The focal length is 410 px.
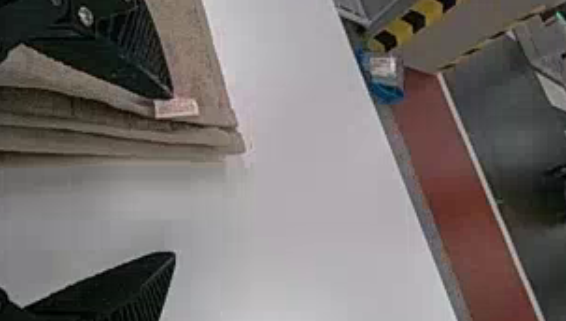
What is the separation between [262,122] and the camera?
1.124ft

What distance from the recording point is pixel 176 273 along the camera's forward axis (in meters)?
0.247

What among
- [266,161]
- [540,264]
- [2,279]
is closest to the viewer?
[2,279]

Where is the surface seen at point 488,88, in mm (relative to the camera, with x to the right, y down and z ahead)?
(2018, -710, 3811)

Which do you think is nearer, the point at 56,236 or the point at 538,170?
the point at 56,236

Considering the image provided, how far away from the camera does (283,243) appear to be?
30.3cm

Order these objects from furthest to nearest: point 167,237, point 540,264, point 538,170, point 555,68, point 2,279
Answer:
point 555,68, point 538,170, point 540,264, point 167,237, point 2,279

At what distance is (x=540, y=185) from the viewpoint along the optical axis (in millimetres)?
3708

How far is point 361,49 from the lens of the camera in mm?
2282

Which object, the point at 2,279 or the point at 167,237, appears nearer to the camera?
the point at 2,279

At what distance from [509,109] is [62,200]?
15.060 feet

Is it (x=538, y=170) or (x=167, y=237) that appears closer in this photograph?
(x=167, y=237)

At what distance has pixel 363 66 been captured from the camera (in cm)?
210.6

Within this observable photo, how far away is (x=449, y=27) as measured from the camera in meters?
2.261

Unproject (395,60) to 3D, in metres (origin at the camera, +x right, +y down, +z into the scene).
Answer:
(0.599, -0.532, 2.125)

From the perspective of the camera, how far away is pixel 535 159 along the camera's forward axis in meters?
3.924

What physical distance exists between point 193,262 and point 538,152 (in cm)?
483.9

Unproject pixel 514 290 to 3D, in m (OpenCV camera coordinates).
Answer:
(1.520, 0.852, 2.487)

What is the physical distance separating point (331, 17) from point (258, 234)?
29.8cm

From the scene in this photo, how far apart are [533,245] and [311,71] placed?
3.307 metres

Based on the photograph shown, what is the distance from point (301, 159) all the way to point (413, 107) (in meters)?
2.366

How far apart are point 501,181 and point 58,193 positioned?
11.123ft

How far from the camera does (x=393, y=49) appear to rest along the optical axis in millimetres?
2314
